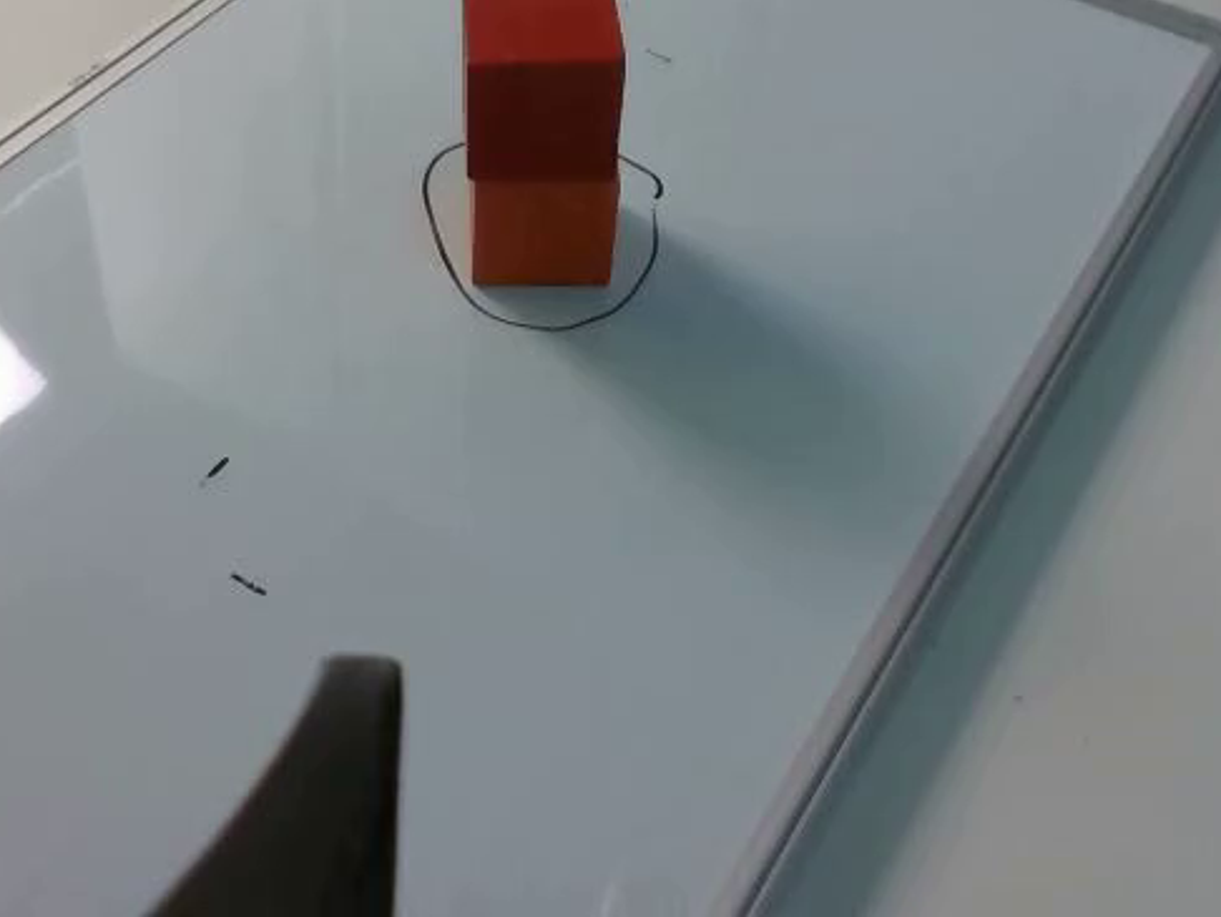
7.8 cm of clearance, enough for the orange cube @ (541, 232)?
yes
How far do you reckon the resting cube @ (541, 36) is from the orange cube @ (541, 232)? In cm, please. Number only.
7.1
